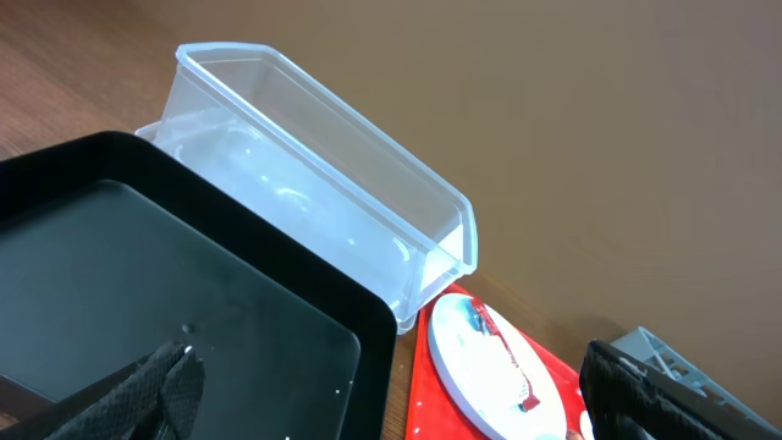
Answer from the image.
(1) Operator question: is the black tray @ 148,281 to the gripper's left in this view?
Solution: Yes.
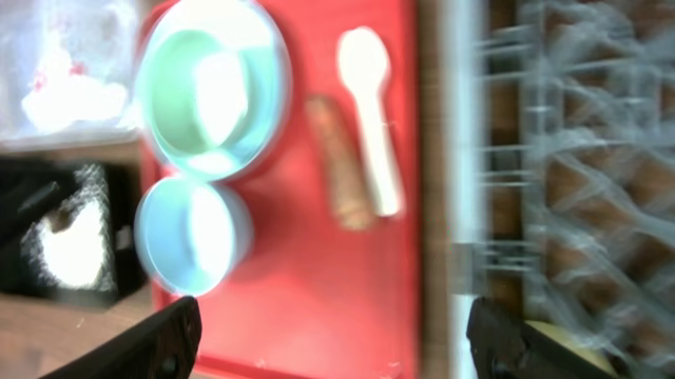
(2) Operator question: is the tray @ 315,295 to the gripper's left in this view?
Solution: Yes.
